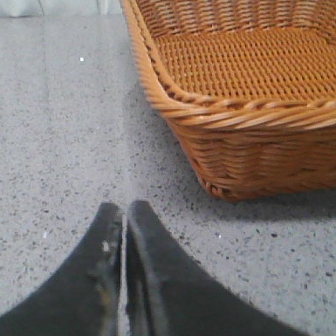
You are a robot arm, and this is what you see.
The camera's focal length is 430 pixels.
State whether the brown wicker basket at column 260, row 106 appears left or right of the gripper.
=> right
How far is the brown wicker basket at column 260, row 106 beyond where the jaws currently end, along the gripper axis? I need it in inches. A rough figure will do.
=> 3 inches
